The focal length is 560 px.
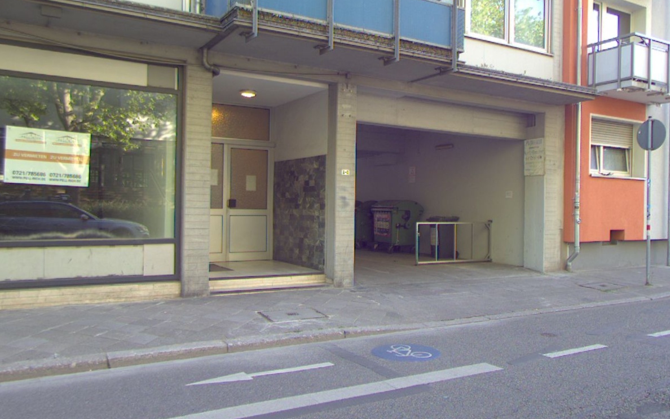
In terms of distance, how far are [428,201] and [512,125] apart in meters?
3.78

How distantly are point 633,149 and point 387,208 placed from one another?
6.32 metres

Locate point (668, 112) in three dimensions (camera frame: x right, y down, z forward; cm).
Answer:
(838, -234, 1392)

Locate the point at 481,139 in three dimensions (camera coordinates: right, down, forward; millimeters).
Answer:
(3649, -1690, 13798)

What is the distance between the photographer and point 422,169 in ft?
51.8

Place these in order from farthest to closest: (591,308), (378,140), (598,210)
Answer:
(378,140) > (598,210) > (591,308)

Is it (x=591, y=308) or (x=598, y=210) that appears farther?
(x=598, y=210)

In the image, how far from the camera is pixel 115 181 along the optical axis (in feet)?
42.1

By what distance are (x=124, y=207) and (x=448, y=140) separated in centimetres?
827

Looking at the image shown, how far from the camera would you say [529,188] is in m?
12.4

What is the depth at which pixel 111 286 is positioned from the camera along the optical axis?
25.4 ft

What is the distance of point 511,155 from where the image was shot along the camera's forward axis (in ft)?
42.7

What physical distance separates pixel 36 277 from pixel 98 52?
3.01 m

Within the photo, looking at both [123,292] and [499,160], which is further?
[499,160]

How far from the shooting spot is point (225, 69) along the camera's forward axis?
8673mm

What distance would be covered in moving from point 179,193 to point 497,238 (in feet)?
26.9

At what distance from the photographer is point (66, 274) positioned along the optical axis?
7505 millimetres

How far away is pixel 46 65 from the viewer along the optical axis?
7.28 m

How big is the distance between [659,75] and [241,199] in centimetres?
938

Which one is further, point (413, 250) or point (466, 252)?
point (413, 250)

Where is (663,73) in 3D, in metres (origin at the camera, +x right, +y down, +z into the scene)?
(7.20, -2.86, 12.14)

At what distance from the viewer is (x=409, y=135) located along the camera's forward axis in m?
16.2

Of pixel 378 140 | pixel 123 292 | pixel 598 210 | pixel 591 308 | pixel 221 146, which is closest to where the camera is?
pixel 123 292
